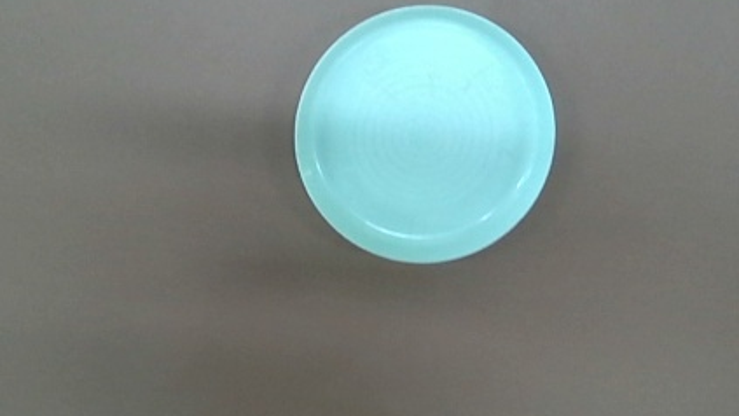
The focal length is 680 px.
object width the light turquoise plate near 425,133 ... 18.5 centimeters
